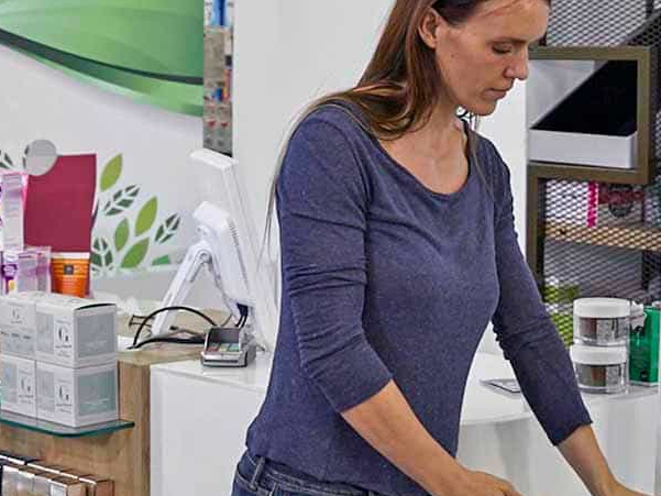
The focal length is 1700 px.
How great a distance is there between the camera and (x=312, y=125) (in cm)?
210

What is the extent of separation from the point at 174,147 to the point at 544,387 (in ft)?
10.00

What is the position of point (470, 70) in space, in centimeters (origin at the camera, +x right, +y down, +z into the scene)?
(18, -22, 213)

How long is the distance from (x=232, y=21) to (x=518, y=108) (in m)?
2.47

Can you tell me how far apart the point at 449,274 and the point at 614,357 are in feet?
3.11

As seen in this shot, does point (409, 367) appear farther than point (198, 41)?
No

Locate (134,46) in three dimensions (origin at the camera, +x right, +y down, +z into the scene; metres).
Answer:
(-0.59, -0.61, 5.16)

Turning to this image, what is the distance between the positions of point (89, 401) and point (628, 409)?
101cm

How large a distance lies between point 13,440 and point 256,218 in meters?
1.33

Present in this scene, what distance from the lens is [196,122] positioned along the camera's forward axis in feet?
17.4

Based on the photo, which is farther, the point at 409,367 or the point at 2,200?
the point at 2,200

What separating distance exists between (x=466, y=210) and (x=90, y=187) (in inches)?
75.4

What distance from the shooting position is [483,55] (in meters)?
2.12

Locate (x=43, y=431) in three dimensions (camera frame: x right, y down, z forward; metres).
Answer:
(-0.55, 0.35, 3.29)

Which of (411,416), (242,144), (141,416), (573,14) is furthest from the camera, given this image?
(242,144)

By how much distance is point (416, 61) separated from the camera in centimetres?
216

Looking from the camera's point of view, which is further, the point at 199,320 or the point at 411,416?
the point at 199,320

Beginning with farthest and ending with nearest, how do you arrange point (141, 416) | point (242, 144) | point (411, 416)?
point (242, 144), point (141, 416), point (411, 416)

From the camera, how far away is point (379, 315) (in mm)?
2125

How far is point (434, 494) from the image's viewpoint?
6.73ft

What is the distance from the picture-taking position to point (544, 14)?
2149mm

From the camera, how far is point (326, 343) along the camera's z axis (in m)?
2.03

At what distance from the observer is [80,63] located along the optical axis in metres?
5.10
